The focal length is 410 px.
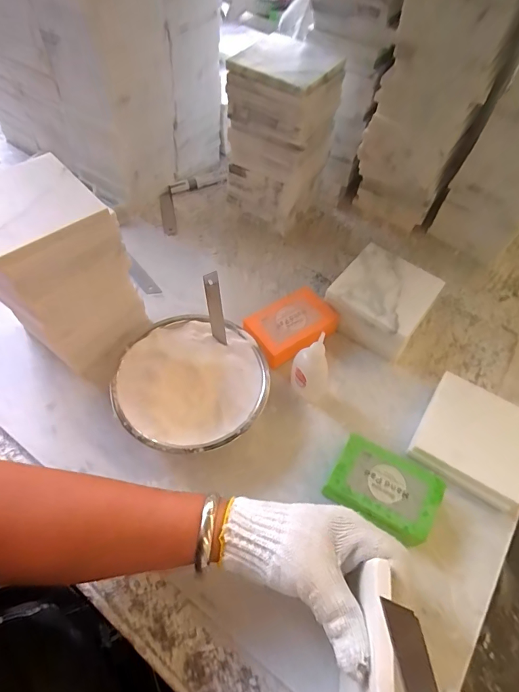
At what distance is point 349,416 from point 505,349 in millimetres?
230

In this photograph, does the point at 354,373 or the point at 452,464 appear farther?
the point at 354,373

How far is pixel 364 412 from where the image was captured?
0.436 m

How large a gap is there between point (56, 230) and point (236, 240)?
302 mm

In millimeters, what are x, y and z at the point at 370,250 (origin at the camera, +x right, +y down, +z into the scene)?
(135, -115, 498)

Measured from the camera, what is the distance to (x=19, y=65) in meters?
0.523

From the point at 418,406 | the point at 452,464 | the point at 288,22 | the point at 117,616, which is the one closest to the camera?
the point at 117,616

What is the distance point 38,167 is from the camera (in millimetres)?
360

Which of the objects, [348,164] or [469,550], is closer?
[469,550]

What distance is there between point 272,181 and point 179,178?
194 mm

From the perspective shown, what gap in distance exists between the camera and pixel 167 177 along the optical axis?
63.7cm

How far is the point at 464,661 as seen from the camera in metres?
0.323

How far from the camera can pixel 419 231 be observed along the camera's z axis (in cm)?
61.0

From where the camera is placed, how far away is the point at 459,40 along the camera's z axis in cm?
40.5

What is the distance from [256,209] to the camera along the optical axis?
589 millimetres

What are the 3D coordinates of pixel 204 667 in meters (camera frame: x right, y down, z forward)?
(-0.042, 0.250, 0.320)

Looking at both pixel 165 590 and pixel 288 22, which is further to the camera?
pixel 288 22

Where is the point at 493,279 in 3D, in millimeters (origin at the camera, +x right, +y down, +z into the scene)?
(322, -92, 566)

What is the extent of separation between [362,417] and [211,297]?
200mm

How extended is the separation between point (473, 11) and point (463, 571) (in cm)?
50.9

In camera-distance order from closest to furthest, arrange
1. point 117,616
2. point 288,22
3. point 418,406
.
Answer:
point 117,616 < point 418,406 < point 288,22

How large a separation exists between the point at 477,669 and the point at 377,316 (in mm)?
1060

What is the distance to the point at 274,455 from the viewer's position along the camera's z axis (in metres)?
0.410
